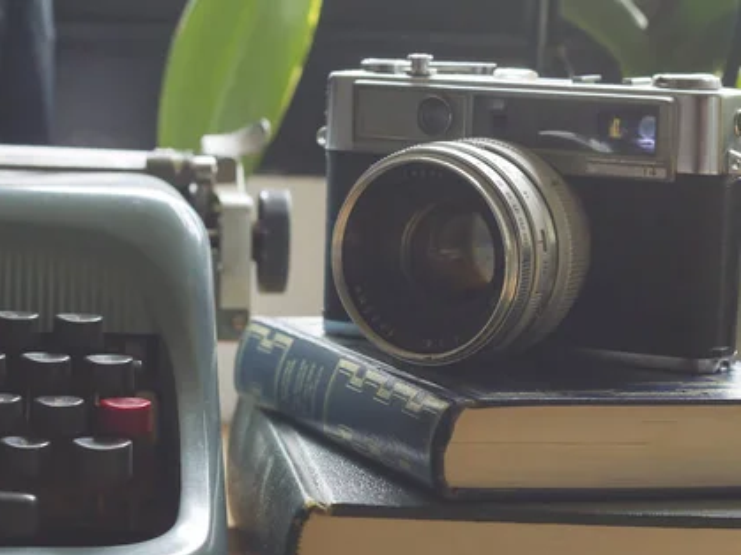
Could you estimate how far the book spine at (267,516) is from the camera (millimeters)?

585 millimeters

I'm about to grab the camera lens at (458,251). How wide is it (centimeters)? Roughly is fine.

6 centimeters

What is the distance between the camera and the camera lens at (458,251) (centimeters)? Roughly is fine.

63 centimeters

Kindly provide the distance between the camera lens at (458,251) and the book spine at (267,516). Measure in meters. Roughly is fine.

0.10 meters

